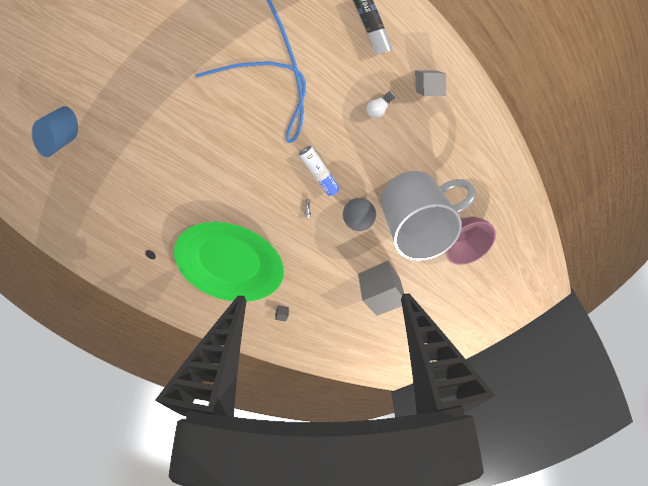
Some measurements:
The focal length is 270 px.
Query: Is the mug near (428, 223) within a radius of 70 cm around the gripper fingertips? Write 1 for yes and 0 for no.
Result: 1
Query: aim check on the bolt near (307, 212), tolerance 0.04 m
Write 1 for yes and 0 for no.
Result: 0
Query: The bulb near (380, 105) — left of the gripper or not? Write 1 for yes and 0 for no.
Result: 0
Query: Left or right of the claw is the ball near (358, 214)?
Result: right
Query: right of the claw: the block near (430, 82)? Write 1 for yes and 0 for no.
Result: 1
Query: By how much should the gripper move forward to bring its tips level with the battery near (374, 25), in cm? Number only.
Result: 19.2
